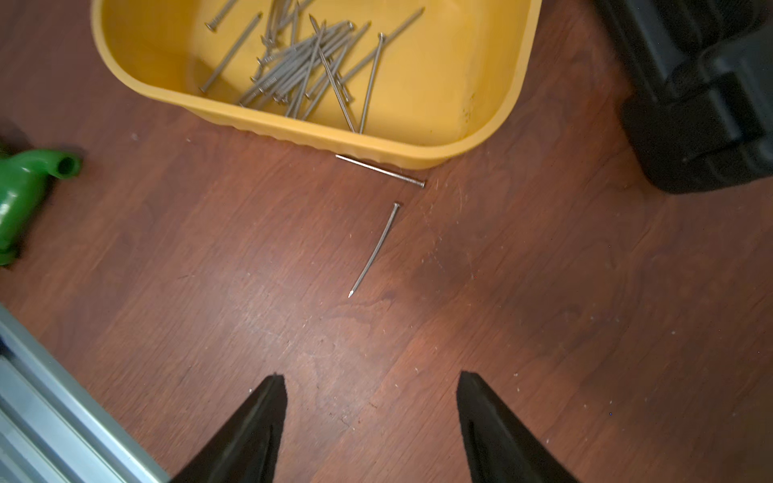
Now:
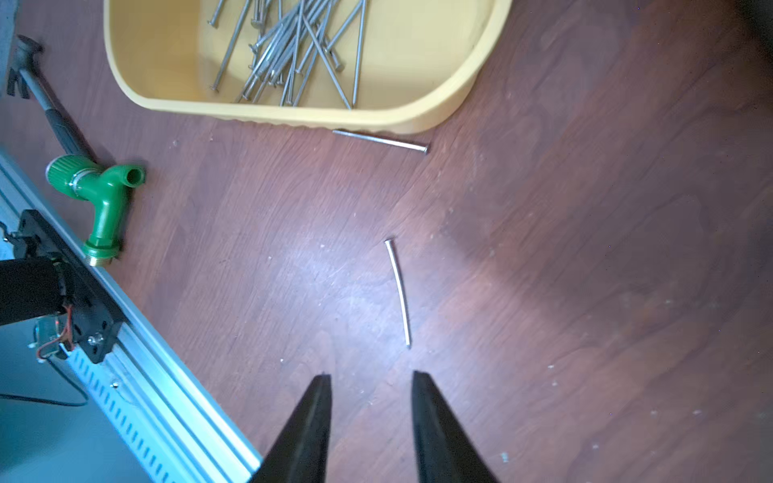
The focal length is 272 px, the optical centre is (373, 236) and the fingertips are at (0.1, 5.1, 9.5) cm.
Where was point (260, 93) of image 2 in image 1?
[262, 105]
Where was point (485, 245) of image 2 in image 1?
[467, 270]
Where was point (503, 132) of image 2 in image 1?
[483, 179]
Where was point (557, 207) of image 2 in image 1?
[521, 243]
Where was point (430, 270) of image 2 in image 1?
[420, 291]
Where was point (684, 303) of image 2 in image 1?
[601, 319]
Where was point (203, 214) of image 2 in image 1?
[164, 221]
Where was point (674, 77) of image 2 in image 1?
[590, 161]
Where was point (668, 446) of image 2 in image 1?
[595, 432]
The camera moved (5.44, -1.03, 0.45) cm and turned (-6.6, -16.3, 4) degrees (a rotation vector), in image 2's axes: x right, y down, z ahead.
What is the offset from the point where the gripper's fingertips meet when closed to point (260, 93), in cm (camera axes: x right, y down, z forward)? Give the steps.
Match in image 1: (262, 105)
Lens distortion: small
Corrected for the turn = (262, 105) rotated by (6.6, 16.3, -4) degrees = (331, 81)
Disparity in x = 331 − 260 = 71 px
Pixels from centre = 331 − 373 = -42 px
Depth = (focal length × move right − pixels from centre × move ahead) / disparity = (272 × 5.44 − (-42) × 0.45) / 71 = (1479.68 − (-18.9)) / 71 = 1498.58 / 71 = 21.1 cm
Right of the camera ≈ -8.7 cm
Down from the camera ≈ -10.4 cm
From the fingertips = (right, down, depth) − fingertips = (-8.7, -10.4, 21.1) − (0.1, 5.1, 9.5) = (-8.8, -15.5, 11.6) cm
Would the fingertips close on that exact spot? no
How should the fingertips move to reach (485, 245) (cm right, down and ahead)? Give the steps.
Match in image 1: (467, 270)
Lens distortion: small
Corrected for the turn = (467, 270) rotated by (6.6, 16.3, -4) degrees = (566, 231)
Disparity in x = 566 − 485 = 81 px
Pixels from centre = 566 − 373 = 193 px
Depth = (focal length × move right − pixels from centre × move ahead) / disparity = (272 × 5.44 − 193 × 0.45) / 81 = (1479.68 − 86.85) / 81 = 1392.83 / 81 = 17.2 cm
Right of the camera = (x − centre x) × depth / focal length = (485 − 373) × 17.2 / 272 = 7.1 cm
Down from the camera = (y − centre y) × depth / focal length = (245 − 236) × 17.2 / 272 = 0.6 cm
From the fingertips = (right, down, depth) − fingertips = (7.1, 0.6, 17.2) − (0.1, 5.1, 9.5) = (7.0, -4.5, 7.7) cm
Would the fingertips close on that exact spot? no
